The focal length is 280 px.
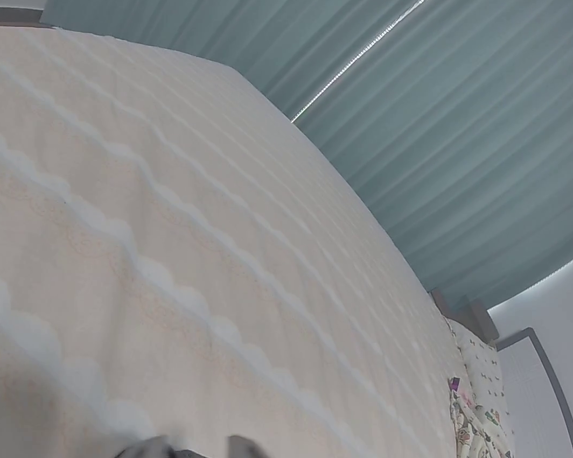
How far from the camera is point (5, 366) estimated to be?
0.188 ft

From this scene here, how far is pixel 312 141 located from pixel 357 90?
341 mm

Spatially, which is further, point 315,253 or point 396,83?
point 396,83

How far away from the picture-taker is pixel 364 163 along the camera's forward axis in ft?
5.055

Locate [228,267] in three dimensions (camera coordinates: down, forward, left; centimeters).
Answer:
(2.8, 20.7, 4.3)

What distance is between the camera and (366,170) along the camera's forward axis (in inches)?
61.23

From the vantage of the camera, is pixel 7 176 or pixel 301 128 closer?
pixel 7 176

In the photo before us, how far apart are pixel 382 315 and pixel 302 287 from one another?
0.244 meters

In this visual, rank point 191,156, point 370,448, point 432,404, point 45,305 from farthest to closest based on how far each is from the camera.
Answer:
point 432,404
point 191,156
point 370,448
point 45,305

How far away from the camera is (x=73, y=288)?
0.101 m

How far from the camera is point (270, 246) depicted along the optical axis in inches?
11.01

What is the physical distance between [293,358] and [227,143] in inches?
11.93

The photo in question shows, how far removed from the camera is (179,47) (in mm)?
1345

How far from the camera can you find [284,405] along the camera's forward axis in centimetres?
16.3

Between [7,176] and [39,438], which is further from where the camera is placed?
[7,176]

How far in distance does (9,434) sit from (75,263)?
0.085 meters

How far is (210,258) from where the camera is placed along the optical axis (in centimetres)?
19.7

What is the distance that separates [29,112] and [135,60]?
0.294 m

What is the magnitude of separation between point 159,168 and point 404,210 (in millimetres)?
1597

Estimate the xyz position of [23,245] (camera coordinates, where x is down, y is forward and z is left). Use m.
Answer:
(0.001, 0.093, 0.119)

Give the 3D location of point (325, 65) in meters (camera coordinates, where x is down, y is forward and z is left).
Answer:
(-0.794, 1.358, -0.224)

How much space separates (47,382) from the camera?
0.067 metres

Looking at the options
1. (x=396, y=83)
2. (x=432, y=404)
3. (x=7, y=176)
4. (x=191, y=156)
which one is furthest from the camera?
(x=396, y=83)
